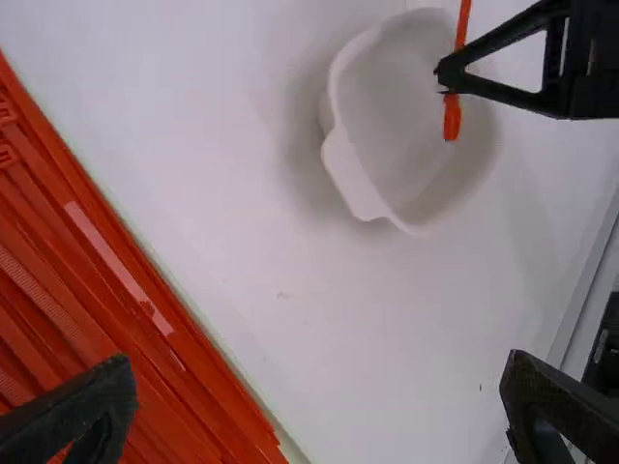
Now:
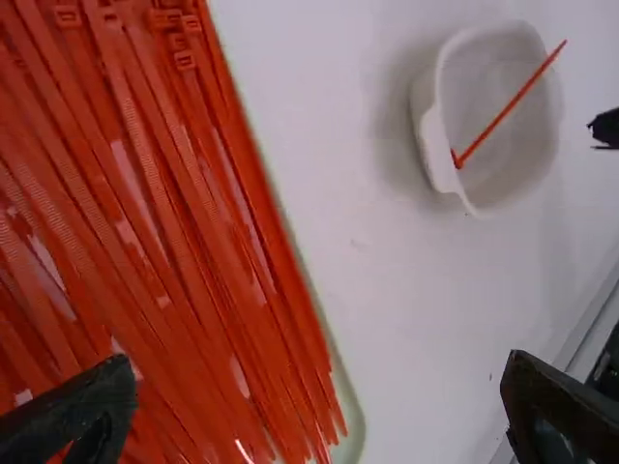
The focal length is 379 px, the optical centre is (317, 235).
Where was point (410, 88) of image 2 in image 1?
[318, 107]
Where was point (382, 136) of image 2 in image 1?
[294, 169]
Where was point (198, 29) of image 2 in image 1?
[12, 117]
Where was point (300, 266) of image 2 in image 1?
[216, 340]
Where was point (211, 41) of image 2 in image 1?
[36, 125]
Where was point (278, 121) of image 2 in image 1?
[156, 187]
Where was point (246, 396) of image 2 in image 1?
out of view
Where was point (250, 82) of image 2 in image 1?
[110, 154]
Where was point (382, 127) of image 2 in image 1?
[292, 158]
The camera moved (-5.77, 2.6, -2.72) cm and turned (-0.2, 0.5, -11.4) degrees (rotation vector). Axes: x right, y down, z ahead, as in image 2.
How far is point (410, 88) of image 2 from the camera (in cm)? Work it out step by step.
In image 1: (318, 107)
Lens distortion: small
Corrected for the turn = (318, 107) rotated by (0.2, -0.5, 11.4) degrees = (340, 108)
Disparity in x = 340 - 410 = -70 px
Pixels from centre = 340 - 317 = 23 px
Depth = (focal length * move right - pixels from centre * move ahead) / disparity = (379 * (-5.77) - 23 * (-2.72)) / (-70) = (-2186.83 - (-62.56)) / (-70) = -2124.27 / (-70) = 30.3 cm
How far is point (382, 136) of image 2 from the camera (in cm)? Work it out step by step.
In image 1: (294, 169)
Lens distortion: small
Corrected for the turn = (294, 169) rotated by (0.2, -0.5, 11.4) degrees = (304, 164)
Disparity in x = 304 - 382 = -78 px
Pixels from centre = 304 - 317 = -13 px
Depth = (focal length * move right - pixels from centre * move ahead) / disparity = (379 * (-5.77) - (-13) * (-2.72)) / (-78) = (-2186.83 - 35.36) / (-78) = -2222.19 / (-78) = 28.5 cm
